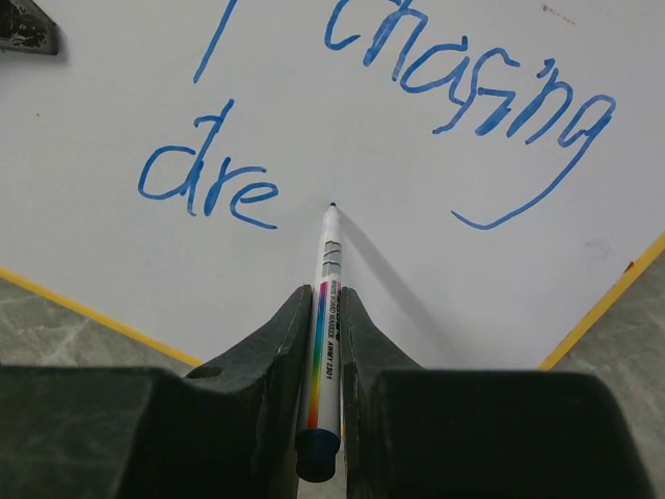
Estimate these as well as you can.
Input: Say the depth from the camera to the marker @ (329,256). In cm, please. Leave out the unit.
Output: 15.9
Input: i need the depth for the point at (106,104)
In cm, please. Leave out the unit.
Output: 19.8
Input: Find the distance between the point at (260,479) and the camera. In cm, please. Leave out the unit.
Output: 7.2
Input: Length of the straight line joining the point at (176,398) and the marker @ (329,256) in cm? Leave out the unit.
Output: 12.0
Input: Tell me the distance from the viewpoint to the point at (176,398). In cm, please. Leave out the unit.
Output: 4.1
